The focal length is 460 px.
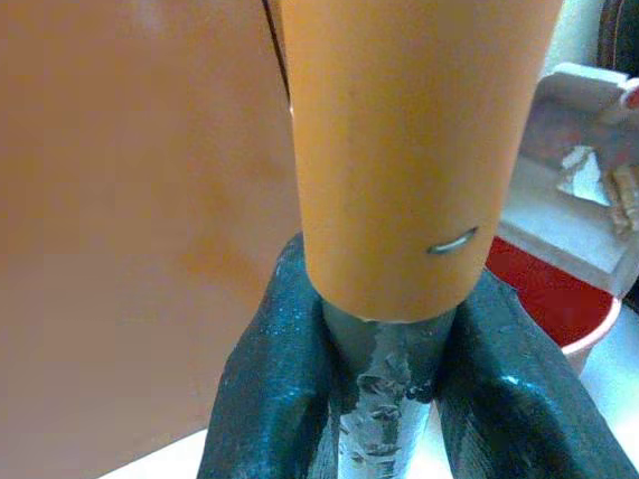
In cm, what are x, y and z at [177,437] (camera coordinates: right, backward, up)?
(-28.2, -91.8, -39.2)

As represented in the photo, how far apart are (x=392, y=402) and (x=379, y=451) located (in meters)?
0.019

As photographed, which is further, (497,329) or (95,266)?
(95,266)

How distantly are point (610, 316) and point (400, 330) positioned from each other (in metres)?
0.707

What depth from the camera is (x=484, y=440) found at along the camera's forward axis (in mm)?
63

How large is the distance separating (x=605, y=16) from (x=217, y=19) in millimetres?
545

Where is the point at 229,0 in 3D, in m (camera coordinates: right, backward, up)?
(-0.091, -0.463, 0.243)

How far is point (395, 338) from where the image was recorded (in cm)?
6.4

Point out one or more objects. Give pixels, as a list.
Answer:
- red bucket [560,304]

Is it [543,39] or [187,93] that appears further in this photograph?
[187,93]

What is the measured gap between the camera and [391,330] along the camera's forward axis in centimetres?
6.2

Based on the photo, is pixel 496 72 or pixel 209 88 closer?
pixel 496 72

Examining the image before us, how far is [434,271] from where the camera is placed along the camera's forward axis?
5.6cm

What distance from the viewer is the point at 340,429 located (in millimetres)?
84

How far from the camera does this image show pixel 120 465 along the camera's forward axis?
91.5 cm

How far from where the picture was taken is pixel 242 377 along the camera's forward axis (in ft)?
0.202

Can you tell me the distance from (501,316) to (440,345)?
0.010 metres

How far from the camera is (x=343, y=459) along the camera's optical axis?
0.094 m
